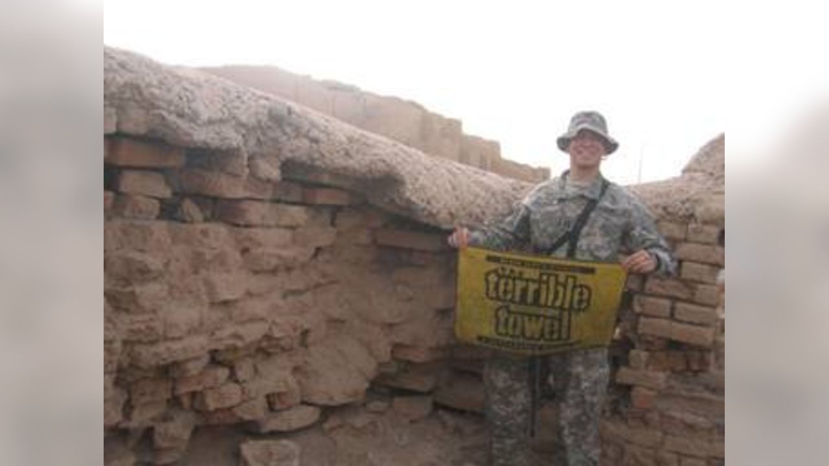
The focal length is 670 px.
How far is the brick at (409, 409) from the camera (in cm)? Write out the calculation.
Endpoints: (391, 406), (433, 406)
Real size ≈ 22.7 cm
Size in pixels = 433 − 391 = 42 px
Depth = focal length × real size / size in pixels = 670 × 22.7 / 42 = 362.1 cm
